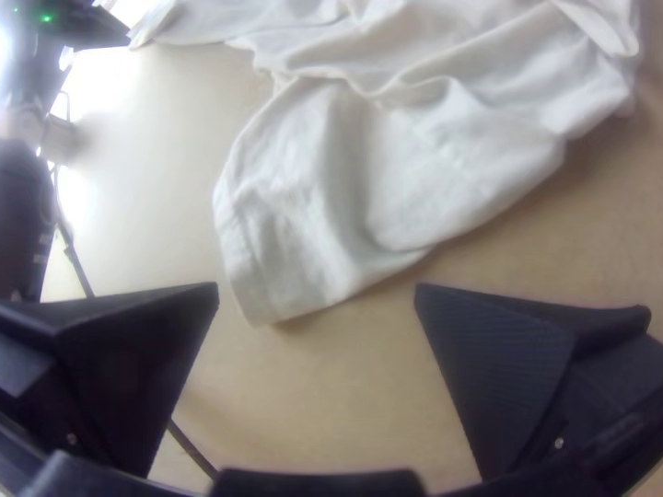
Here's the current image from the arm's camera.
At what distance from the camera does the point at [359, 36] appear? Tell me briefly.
Seen from the camera, the point at [359, 36] lies at a depth of 203 millimeters.
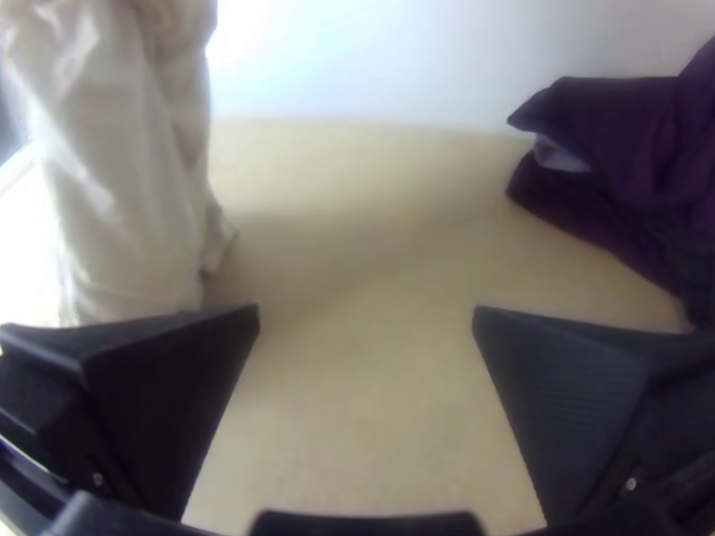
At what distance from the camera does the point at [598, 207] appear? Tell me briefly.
Seen from the camera, the point at [598, 207] lies at a depth of 264 millimeters.
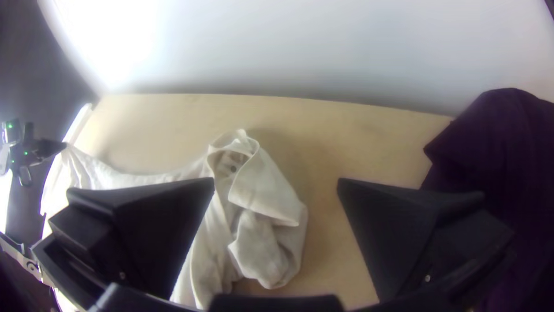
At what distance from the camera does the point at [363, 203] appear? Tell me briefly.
Seen from the camera, the point at [363, 203] lies at a depth of 80 millimeters.
